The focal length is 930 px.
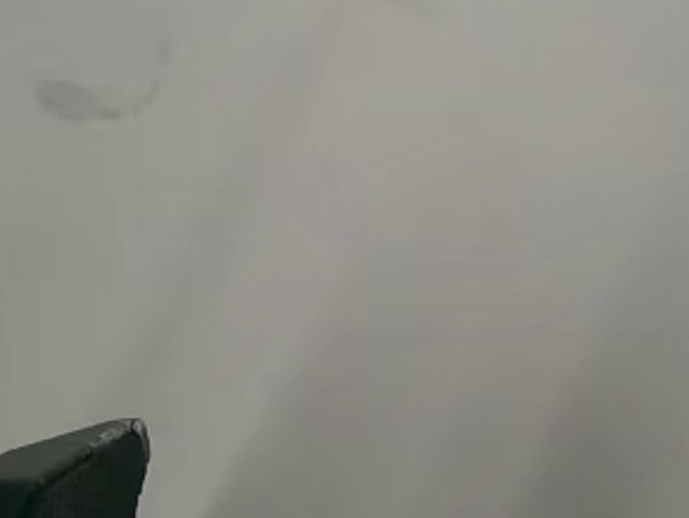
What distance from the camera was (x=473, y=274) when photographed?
13.9 centimetres

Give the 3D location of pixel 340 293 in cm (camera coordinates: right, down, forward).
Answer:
(-0.1, 0.6, 14.3)

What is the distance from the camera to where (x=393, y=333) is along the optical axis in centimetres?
13.8

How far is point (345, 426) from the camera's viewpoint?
13.3 cm

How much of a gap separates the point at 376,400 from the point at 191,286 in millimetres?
37

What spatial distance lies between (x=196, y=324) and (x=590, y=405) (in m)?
0.062

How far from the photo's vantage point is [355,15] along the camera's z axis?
6.58 inches

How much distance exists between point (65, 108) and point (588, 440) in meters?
0.111

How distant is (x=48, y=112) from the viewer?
0.573 feet

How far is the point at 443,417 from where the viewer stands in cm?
13.0

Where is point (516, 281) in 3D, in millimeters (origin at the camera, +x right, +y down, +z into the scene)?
(25, 4, 136)

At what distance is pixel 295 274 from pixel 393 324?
18 mm

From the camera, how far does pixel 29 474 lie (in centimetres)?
7.5

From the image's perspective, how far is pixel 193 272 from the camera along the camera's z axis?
0.151 m

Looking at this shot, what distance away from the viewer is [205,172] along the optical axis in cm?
16.0

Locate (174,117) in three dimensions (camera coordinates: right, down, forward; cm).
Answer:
(-3.0, -2.4, 16.7)

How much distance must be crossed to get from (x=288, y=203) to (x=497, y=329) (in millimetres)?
41
